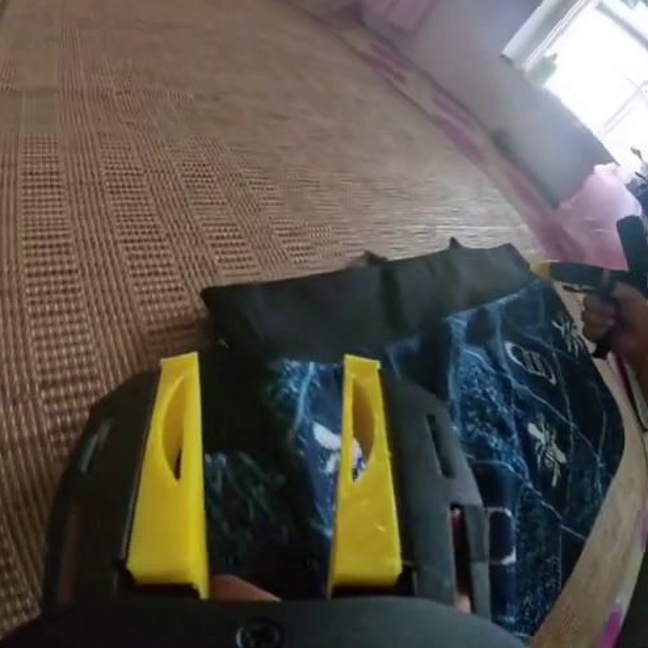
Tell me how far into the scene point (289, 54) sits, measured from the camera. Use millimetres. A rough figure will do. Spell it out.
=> Six hundred two millimetres
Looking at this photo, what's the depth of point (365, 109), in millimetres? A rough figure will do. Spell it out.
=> Five hundred ninety-one millimetres
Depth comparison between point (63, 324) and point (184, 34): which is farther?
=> Point (184, 34)
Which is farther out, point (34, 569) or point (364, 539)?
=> Point (34, 569)
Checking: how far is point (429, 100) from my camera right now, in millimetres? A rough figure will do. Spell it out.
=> Nine hundred forty-five millimetres
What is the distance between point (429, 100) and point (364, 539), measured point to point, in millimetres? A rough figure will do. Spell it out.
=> One thousand one hundred fifty-two millimetres
